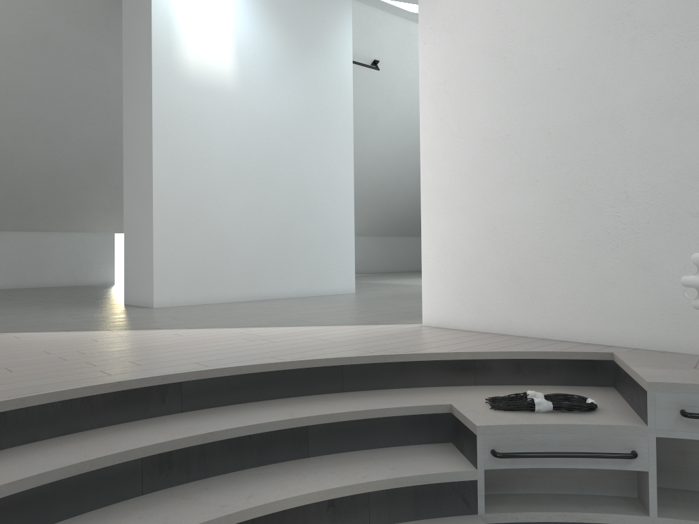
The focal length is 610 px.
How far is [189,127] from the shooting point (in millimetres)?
6107

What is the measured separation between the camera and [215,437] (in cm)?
234

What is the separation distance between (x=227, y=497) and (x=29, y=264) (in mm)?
8967

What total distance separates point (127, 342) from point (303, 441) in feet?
5.05

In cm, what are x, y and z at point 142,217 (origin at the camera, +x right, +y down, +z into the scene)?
(-206, -26, 601)

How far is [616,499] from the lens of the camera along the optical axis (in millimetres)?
2504

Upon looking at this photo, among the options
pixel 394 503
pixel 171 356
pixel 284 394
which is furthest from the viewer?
pixel 171 356

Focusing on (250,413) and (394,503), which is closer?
(394,503)

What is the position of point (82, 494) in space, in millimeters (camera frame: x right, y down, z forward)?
(-887, 834, 2014)

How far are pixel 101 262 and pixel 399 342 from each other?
8.47 meters

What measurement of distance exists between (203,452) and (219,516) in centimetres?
37

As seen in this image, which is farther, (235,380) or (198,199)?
(198,199)

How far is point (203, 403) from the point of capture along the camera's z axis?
105 inches

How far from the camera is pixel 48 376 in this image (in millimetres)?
2578

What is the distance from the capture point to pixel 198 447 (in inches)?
90.6

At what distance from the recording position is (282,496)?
2.14 m

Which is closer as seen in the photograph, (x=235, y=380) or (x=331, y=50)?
(x=235, y=380)

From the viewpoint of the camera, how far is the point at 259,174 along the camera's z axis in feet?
21.9

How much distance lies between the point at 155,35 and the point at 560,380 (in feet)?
16.1

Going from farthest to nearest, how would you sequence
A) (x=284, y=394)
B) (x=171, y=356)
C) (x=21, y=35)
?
(x=21, y=35), (x=171, y=356), (x=284, y=394)

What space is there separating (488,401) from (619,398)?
619 mm

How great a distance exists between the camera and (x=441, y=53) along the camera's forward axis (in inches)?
161

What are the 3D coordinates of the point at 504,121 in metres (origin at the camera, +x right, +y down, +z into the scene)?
(0.95, -0.75, 3.72)
